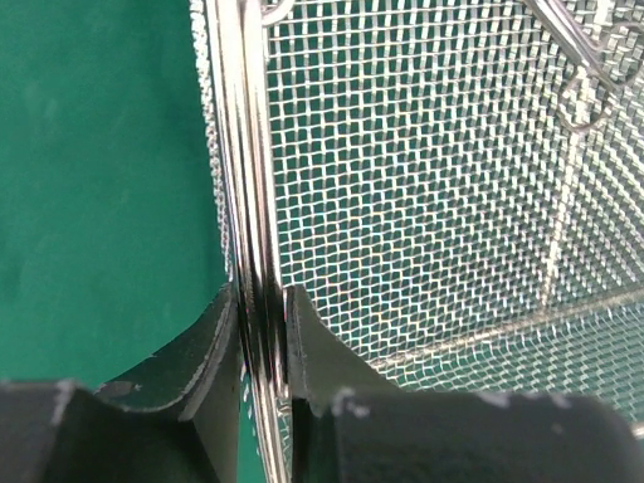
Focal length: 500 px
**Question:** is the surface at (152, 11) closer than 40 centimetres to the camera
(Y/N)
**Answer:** Y

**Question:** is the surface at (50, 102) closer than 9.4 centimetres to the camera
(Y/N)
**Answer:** N

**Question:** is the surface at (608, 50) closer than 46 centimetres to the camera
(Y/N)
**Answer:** Y

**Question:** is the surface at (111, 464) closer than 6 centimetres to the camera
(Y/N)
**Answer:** Y

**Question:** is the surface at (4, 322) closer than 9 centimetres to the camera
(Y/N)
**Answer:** N

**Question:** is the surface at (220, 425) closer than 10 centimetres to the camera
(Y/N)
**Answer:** Y

